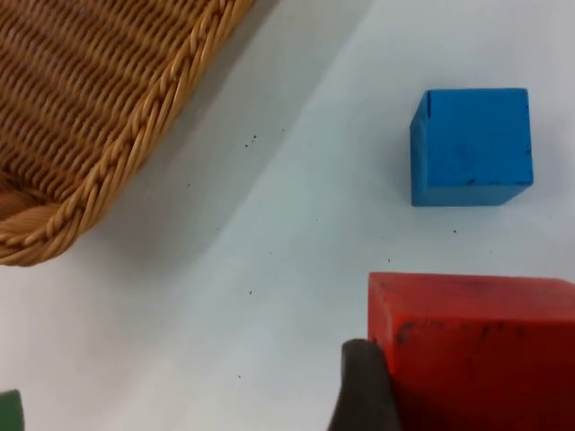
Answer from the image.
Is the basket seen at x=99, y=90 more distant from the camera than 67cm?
no
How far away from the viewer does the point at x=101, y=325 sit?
31.3cm
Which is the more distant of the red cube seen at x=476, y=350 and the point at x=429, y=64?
the point at x=429, y=64
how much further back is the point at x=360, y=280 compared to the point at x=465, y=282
17.2cm
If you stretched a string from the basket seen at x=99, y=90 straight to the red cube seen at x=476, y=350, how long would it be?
28.5cm
